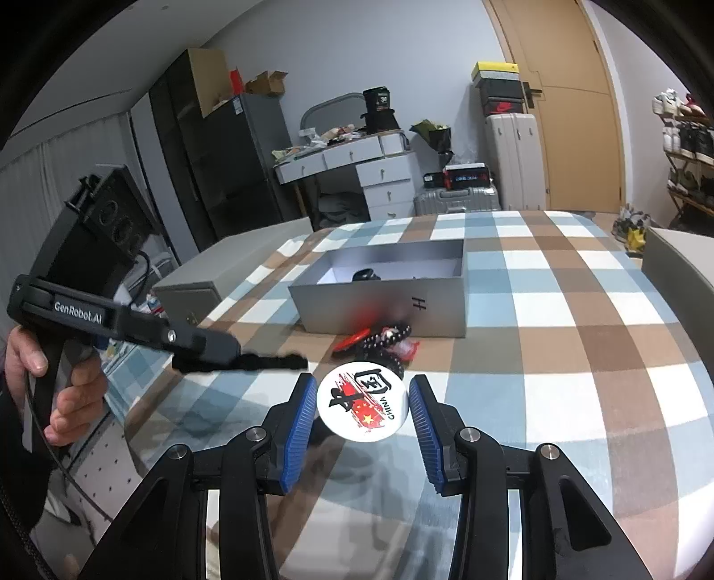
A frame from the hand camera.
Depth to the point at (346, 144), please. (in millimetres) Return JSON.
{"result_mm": 1507}

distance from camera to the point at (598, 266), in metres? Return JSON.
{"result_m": 0.277}

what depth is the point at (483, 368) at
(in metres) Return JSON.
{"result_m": 0.210}

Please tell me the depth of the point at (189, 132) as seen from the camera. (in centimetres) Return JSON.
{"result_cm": 175.1}

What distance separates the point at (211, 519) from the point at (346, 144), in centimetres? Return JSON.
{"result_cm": 182.1}

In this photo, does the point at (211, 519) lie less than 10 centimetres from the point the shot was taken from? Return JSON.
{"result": false}

